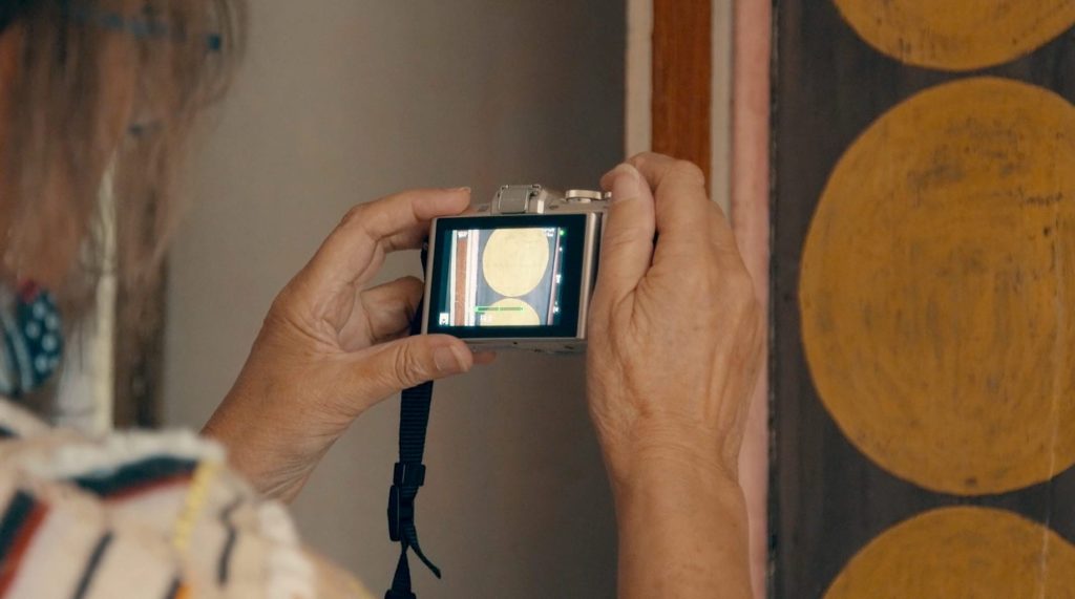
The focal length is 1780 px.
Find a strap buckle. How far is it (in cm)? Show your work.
Pixel: (403, 496)
Edges: (393, 540), (410, 464)
Apparent size = √((410 - 393)² + (540 - 464)²) = 78 px
True size ≈ 4.0 cm
Distance = focal length × true size / apparent size = 1780 × 4.0 / 78 = 91.3 cm
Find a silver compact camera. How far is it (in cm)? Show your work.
Pixel: (517, 271)
Edges: (421, 328), (607, 209)
Apparent size = √((607 - 421)² + (328 - 209)²) = 221 px
True size ≈ 10.8 cm
Distance = focal length × true size / apparent size = 1780 × 10.8 / 221 = 87.0 cm
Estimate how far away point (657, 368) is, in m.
0.81
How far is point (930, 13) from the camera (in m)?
0.93
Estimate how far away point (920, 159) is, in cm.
93.8
